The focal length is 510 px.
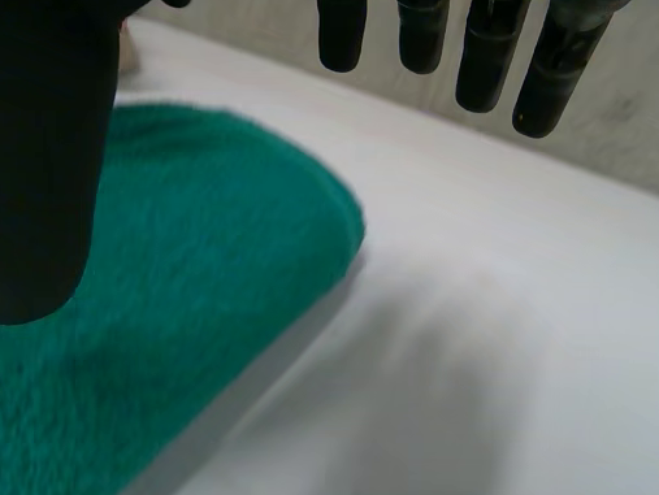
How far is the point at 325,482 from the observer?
16.9 cm

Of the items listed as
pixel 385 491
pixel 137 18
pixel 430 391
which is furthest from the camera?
pixel 137 18

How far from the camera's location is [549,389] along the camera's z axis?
0.231m

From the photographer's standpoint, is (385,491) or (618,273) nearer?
(385,491)

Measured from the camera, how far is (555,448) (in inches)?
7.90

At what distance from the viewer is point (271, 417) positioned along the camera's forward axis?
188 mm

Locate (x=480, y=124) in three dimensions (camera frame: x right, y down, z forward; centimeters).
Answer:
(18.3, -15.0, 62.7)

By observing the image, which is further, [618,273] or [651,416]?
[618,273]

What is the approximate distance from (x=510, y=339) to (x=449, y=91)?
449 mm

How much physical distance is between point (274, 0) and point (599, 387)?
671 mm

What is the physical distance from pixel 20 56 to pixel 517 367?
0.233 metres

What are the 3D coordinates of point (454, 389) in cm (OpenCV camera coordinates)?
(5.3, 6.1, 22.0)

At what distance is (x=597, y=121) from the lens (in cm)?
55.6

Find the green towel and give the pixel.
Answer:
(105, 374)

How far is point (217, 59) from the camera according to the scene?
694 mm

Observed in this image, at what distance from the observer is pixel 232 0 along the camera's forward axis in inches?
30.06

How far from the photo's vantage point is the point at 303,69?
2.410ft

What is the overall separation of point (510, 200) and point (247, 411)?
31.8 cm
